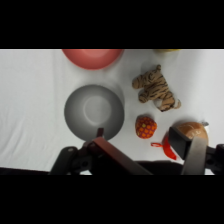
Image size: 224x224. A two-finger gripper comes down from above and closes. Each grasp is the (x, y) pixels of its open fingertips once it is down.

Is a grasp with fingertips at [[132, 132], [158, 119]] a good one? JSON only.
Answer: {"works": true}

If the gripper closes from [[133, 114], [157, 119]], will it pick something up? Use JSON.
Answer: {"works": false, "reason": "slips"}

